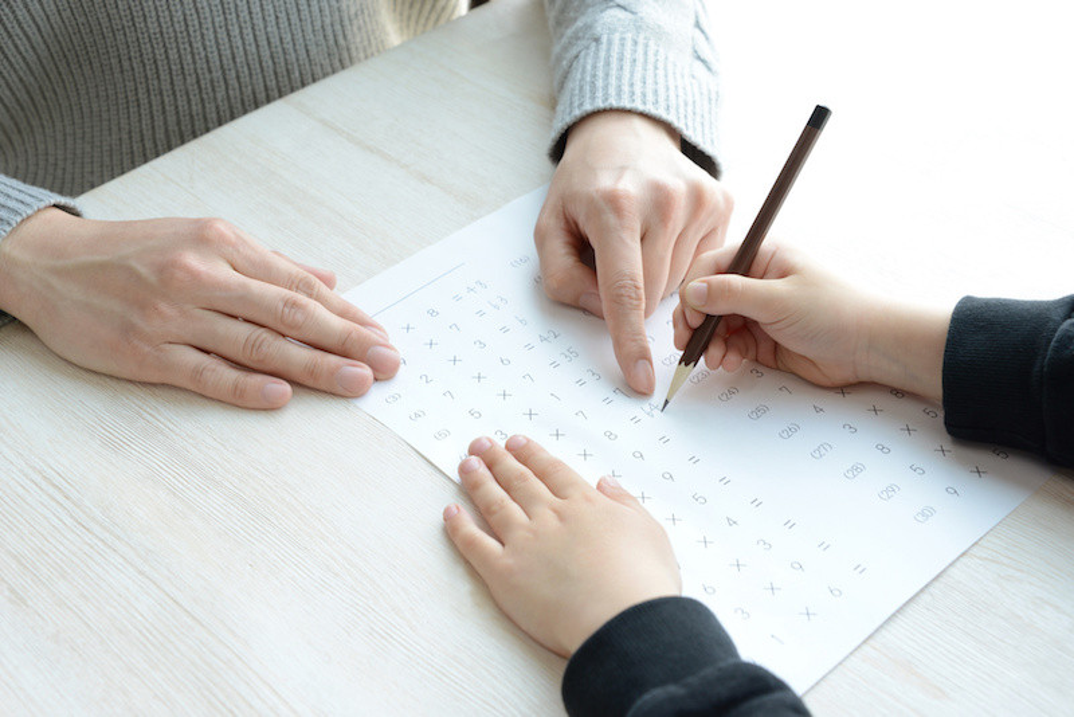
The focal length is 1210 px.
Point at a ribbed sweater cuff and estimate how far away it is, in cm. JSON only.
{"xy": [638, 91], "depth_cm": 62.8}
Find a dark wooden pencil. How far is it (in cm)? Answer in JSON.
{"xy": [752, 242], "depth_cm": 54.5}
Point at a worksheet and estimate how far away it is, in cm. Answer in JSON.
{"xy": [701, 463], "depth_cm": 50.2}
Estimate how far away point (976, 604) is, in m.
0.455
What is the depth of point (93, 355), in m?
0.540
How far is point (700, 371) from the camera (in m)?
0.547
